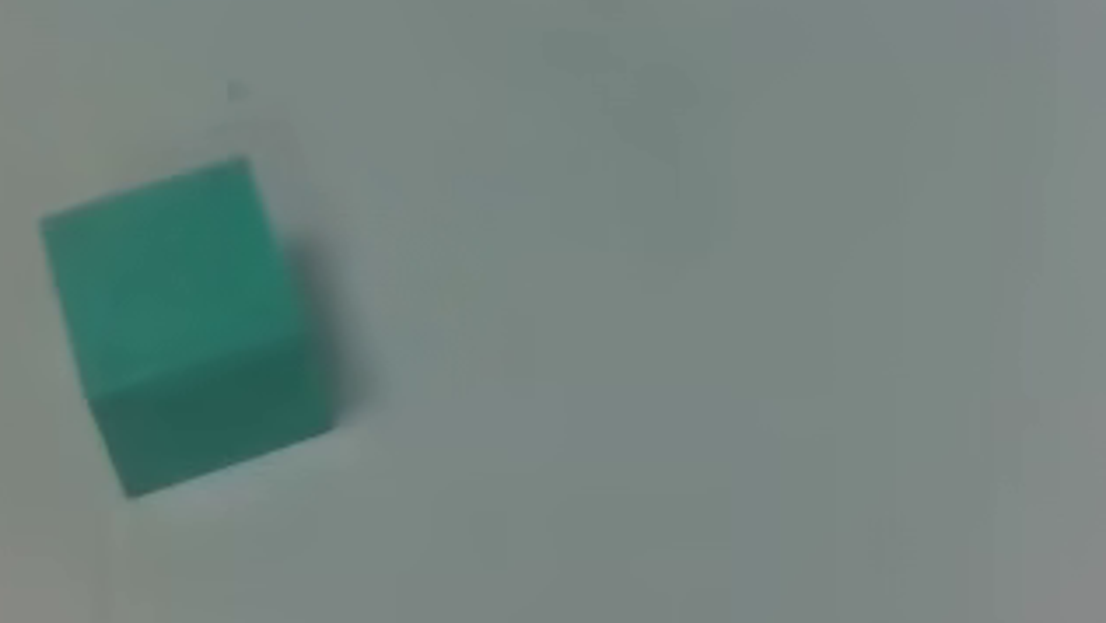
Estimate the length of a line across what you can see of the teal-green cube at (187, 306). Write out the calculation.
Actual size: about 5.0 cm
Edges: (150, 187), (237, 461)
Apparent size = sqrt((237 - 150)^2 + (461 - 187)^2) = 287 px
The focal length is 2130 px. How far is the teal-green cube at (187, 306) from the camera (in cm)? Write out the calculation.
Distance = focal length * actual size / apparent size = 2130 * 5.0 / 287 = 37.1 cm
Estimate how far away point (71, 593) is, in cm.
36.2
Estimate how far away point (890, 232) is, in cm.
40.6
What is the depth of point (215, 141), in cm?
42.2
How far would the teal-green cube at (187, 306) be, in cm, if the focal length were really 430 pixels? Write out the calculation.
Distance = focal length * actual size / apparent size = 430 * 5.0 / 287 = 7.5 cm
